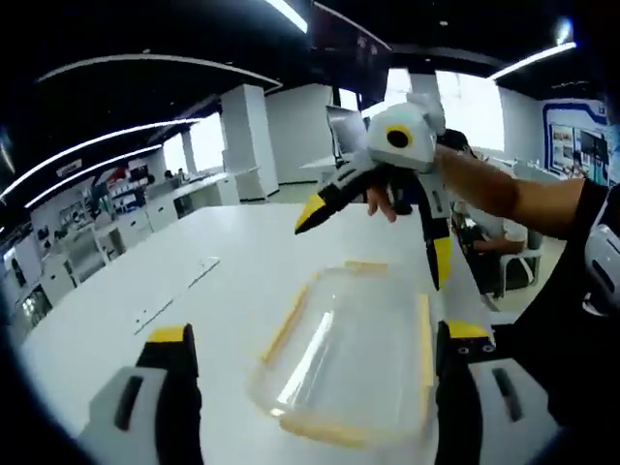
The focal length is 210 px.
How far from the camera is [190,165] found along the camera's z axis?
16.949 feet

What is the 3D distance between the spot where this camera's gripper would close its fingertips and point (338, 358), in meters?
0.144

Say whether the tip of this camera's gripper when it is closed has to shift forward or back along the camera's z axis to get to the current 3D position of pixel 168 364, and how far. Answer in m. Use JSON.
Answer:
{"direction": "back", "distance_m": 0.071}

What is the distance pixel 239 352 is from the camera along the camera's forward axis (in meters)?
0.233

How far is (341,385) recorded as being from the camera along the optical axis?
18.1cm

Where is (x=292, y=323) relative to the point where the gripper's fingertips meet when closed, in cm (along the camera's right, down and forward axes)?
(-3.1, 8.5, 15.6)

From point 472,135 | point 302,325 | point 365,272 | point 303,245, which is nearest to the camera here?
point 302,325

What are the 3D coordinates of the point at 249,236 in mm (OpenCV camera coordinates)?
(-198, 16, 595)

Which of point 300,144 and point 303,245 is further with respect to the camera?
point 300,144

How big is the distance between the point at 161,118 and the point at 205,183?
10.260 ft

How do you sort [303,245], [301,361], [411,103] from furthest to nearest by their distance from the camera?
[303,245] → [301,361] → [411,103]

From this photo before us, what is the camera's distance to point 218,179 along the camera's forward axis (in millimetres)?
2656

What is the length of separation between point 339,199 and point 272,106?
5.288 meters

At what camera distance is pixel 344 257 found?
43.3 centimetres

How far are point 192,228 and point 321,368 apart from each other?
79.0 cm

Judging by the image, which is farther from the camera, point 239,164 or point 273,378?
point 239,164

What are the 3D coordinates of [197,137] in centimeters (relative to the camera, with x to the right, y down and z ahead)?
(-340.4, -272.9, 472.7)

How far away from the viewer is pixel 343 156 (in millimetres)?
776

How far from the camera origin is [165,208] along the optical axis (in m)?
1.919

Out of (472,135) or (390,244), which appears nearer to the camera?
(390,244)

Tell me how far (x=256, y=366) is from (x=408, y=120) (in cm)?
32.8

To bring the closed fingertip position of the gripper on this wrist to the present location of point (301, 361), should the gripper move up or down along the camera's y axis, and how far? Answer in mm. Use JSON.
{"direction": "down", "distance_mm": 112}

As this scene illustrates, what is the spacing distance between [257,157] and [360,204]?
3747 mm

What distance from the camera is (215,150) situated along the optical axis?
4725mm

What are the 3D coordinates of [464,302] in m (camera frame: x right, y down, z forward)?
(0.240, 0.114, 0.248)

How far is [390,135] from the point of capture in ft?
0.585

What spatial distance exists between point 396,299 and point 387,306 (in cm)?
2.2
